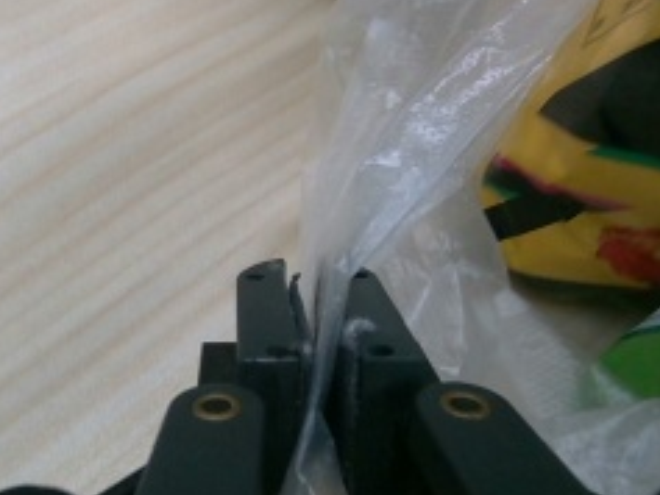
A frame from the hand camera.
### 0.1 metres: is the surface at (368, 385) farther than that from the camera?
no

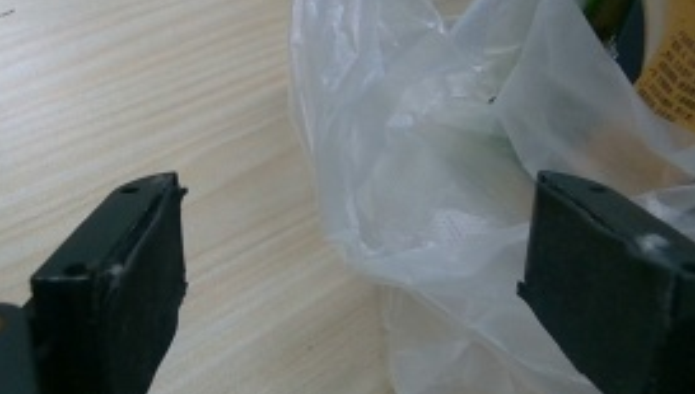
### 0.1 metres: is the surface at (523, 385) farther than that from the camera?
yes

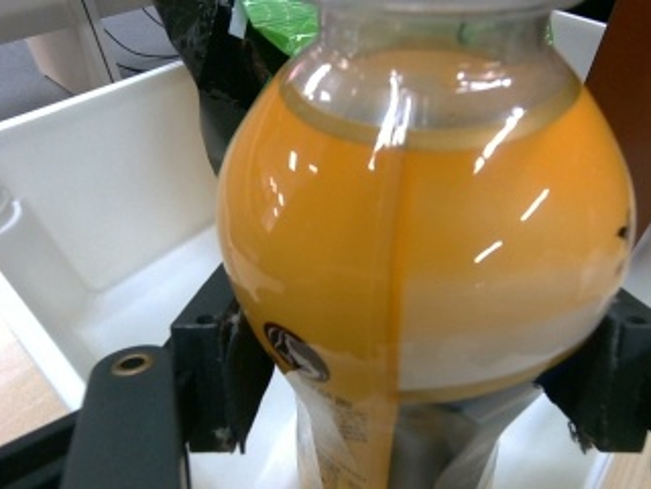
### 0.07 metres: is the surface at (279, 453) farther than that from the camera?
yes

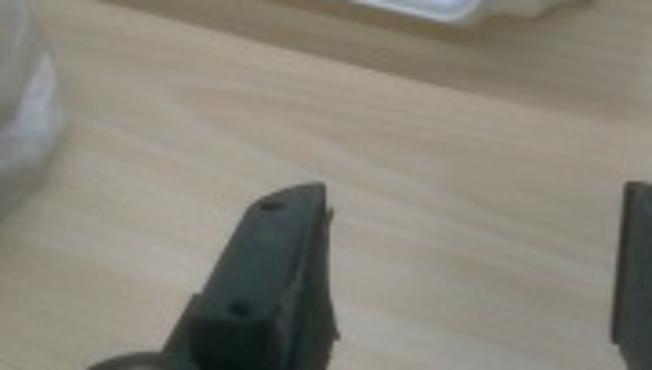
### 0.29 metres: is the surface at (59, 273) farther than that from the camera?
no

